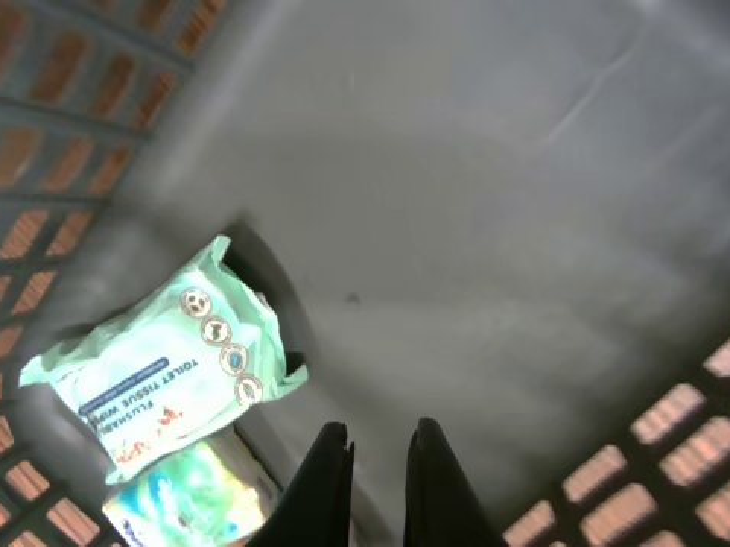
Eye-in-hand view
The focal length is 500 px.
[INFO] depth reading for the basket near 598,228: 201mm
[INFO] range to the spot at pixel 676,163: 192mm
[INFO] the mint-green pack near 165,366 camera depth: 219mm
[INFO] viewer distance to the spot at pixel 423,350: 224mm
[INFO] the spot at pixel 685,96 z distance from camera: 187mm
[INFO] the spot at pixel 289,40 camera distance: 207mm
[INFO] depth at the spot at pixel 466,215: 211mm
[INFO] 3D dist the mint-green pack near 165,366 to the basket near 598,228: 195mm
